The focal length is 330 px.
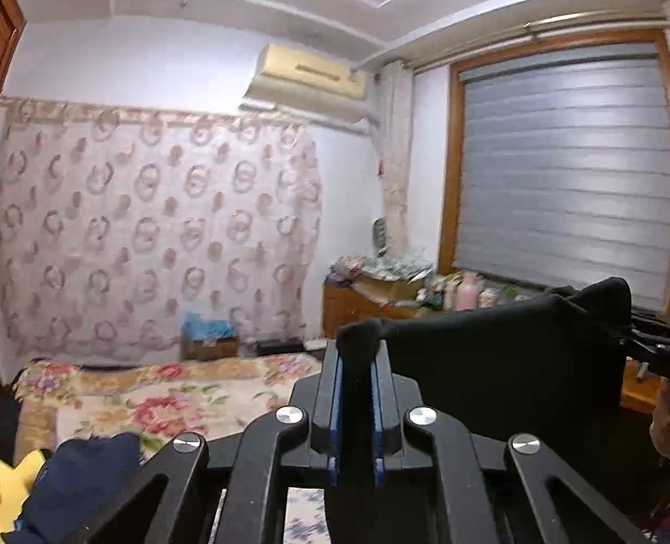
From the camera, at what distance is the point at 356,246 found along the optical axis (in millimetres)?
2598

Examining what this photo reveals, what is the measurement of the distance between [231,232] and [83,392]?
135.0cm

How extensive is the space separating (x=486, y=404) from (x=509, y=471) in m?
0.107

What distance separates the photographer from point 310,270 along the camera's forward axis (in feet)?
7.960

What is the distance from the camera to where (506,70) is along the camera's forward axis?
1.598m

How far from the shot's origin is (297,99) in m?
2.034

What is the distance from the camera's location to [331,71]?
6.740 ft

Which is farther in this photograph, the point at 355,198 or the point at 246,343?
the point at 355,198

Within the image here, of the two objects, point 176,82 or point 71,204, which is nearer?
point 71,204

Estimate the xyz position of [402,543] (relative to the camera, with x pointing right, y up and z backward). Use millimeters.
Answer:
(28, -123, -113)

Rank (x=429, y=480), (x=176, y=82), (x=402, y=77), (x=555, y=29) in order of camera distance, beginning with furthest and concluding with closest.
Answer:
1. (x=402, y=77)
2. (x=176, y=82)
3. (x=555, y=29)
4. (x=429, y=480)

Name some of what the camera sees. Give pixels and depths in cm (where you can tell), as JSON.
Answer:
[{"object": "black garment", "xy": [494, 362]}, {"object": "bed", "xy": [159, 399], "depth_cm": 110.5}]

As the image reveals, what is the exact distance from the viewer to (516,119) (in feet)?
5.270

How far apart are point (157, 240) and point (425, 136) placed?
6.228 ft

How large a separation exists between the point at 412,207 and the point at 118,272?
6.531 ft

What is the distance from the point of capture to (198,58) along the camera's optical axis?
1727mm

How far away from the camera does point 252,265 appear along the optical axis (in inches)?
85.50

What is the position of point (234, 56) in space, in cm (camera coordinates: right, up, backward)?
(-69.8, 144.0, -184.6)
